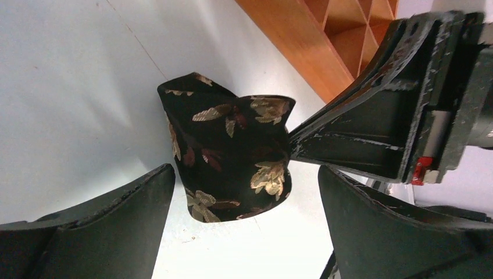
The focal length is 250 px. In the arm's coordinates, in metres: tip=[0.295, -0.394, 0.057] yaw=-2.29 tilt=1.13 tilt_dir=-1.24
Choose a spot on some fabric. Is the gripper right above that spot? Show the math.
Fabric: pixel (228, 131)
Going straight down, the gripper lands at: (244, 169)
Error right in the image ≈ -0.018 m
Error up in the image ≈ 0.022 m
Image right, in the arm's axes = (cos(yaw), sin(yaw)) = (cos(-2.29), sin(-2.29)) = (-0.659, -0.752)
Image up, in the arm's axes = (-sin(yaw), cos(yaw)) = (0.752, -0.659)
Move = error right × image right + error up × image up = -0.018 × (-0.659, -0.752) + 0.022 × (0.752, -0.659) = (0.028, -0.001) m
Target = tip + move = (0.295, -0.394) + (0.028, -0.001) = (0.323, -0.395) m
Length of the move = √(0.028² + (-0.001)²) = 0.028 m
Lined up (within 0.02 m)? 0.028 ≥ 0.02, so no
